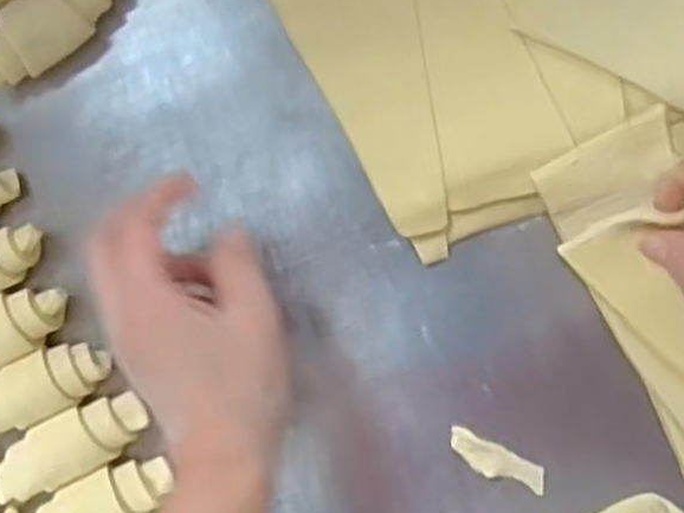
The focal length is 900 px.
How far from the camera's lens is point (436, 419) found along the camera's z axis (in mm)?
475

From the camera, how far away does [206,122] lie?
464 mm

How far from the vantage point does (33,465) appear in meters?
0.47

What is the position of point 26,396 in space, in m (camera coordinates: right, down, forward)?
(-0.162, 0.072, 0.466)

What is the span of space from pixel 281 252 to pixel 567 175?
0.494ft

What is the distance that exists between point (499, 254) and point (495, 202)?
0.03 meters

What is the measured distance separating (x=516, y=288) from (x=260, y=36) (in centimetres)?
18.4

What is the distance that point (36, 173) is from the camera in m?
0.47

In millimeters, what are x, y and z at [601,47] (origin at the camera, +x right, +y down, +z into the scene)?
(127, -102, 439)

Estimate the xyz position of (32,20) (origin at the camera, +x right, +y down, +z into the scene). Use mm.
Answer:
(-153, -116, 439)

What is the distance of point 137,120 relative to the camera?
467 millimetres

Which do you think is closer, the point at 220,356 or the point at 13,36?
the point at 220,356

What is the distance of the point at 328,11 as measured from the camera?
1.455 ft

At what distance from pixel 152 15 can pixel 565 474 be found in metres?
0.32

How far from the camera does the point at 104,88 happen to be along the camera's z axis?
467mm

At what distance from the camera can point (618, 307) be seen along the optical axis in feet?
1.49

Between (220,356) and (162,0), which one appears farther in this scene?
(162,0)

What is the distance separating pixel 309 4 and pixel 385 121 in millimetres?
70

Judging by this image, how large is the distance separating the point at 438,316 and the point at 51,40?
24.2cm

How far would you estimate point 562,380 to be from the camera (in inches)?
18.52
